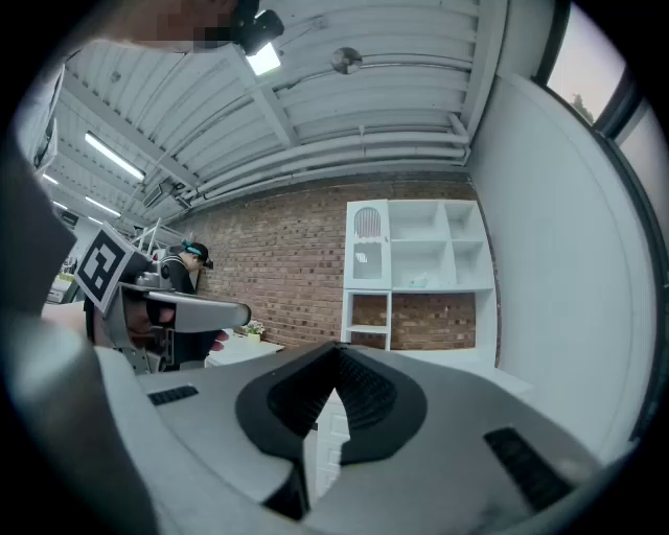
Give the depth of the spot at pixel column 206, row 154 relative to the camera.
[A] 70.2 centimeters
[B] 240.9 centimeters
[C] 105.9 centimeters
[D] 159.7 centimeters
[D]
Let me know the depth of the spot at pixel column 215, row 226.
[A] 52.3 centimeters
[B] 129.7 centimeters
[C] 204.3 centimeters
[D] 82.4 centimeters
[C]
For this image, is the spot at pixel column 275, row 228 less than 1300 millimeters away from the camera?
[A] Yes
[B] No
[B]
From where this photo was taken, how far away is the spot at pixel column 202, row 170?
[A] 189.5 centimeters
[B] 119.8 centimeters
[A]
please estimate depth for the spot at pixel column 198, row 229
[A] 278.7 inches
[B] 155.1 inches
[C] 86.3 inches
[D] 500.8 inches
[C]
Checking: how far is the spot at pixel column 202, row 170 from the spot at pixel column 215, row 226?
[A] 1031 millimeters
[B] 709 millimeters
[A]
